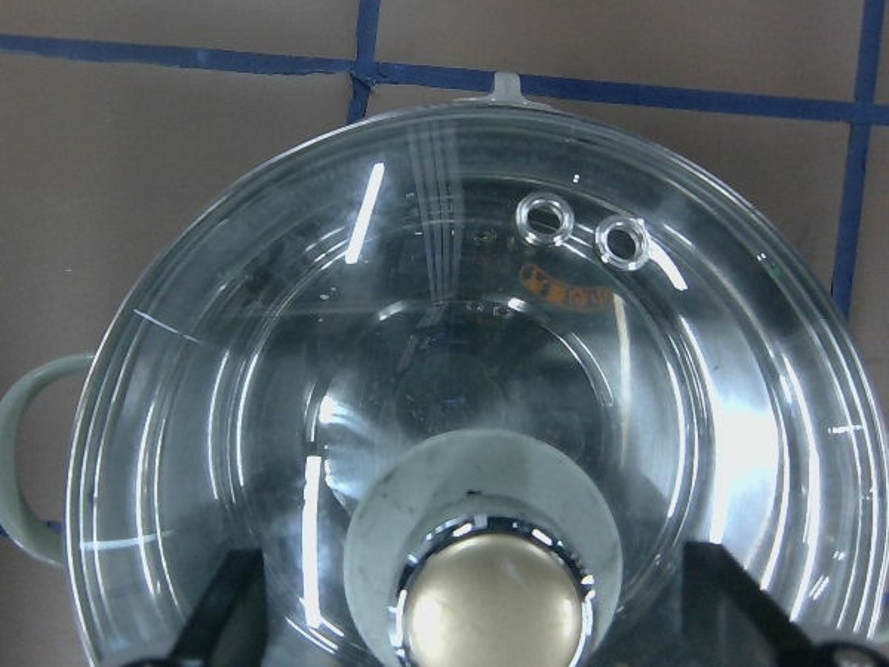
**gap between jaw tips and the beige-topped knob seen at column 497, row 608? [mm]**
17

